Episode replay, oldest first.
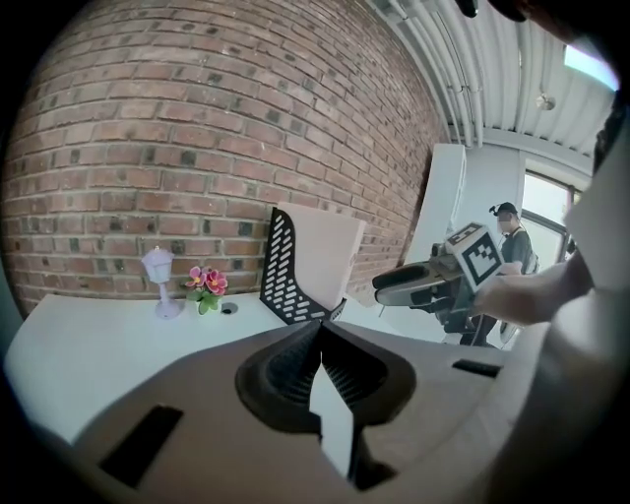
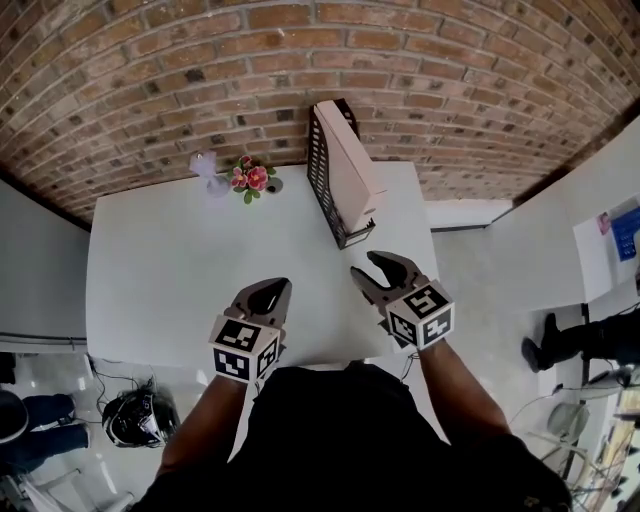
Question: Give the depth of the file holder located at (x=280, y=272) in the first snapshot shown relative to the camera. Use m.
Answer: Somewhere near 0.407 meters.

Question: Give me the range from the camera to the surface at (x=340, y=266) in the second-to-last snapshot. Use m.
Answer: 0.313 meters, roughly.

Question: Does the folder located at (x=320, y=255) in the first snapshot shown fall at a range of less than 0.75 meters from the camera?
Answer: yes

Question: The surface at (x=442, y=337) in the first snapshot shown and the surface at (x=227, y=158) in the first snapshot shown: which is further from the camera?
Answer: I'd go with the surface at (x=442, y=337) in the first snapshot shown.

